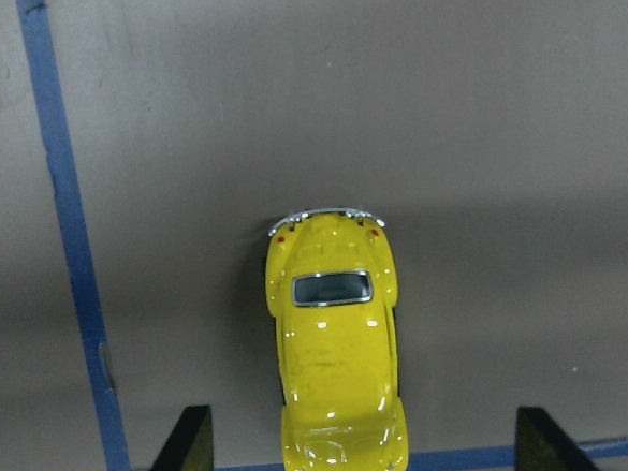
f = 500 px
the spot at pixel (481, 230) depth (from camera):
7.5 inches
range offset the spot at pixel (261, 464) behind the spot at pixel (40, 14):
1.3 inches
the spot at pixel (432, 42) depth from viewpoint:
7.0 inches
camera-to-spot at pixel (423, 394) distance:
8.0 inches
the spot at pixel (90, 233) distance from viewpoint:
7.6 inches
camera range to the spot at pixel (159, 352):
7.9 inches
